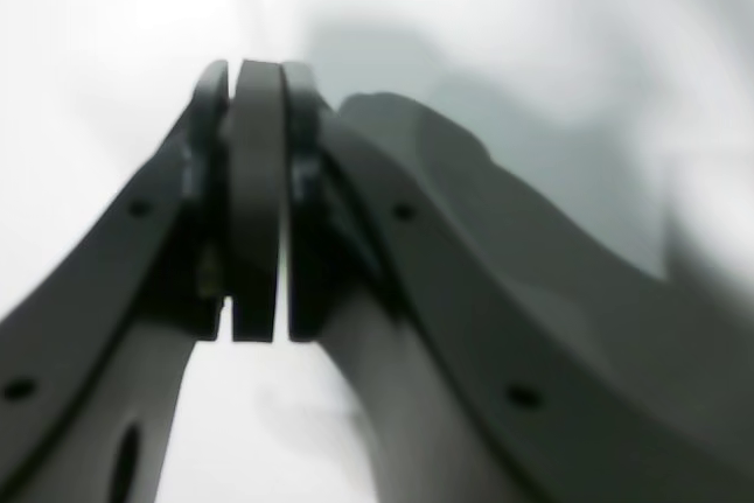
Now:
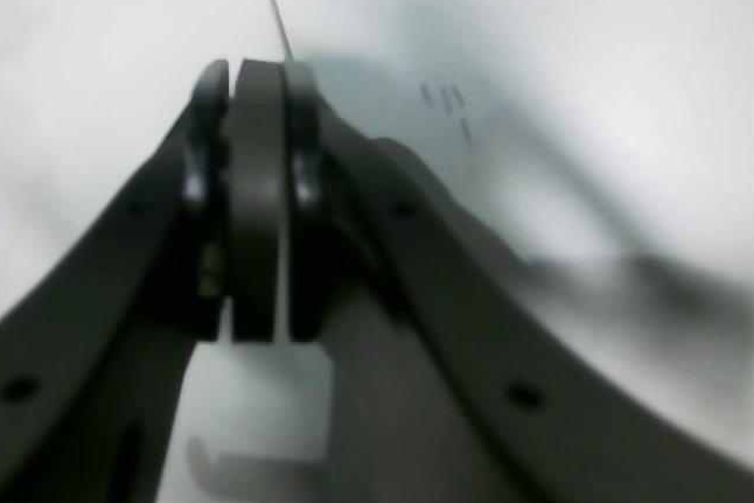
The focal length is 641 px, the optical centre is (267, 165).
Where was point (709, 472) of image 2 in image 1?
on the gripper
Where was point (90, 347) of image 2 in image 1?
on the gripper
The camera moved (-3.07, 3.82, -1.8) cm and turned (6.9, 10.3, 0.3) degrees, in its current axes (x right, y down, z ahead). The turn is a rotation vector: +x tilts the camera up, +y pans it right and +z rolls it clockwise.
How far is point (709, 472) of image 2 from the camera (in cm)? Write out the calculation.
Match in image 1: it moves with the camera, so can't triangulate
Estimated depth ≈ 5.1 cm
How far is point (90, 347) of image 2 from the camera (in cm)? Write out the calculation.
Match in image 1: it moves with the camera, so can't triangulate
Estimated depth ≈ 6.4 cm
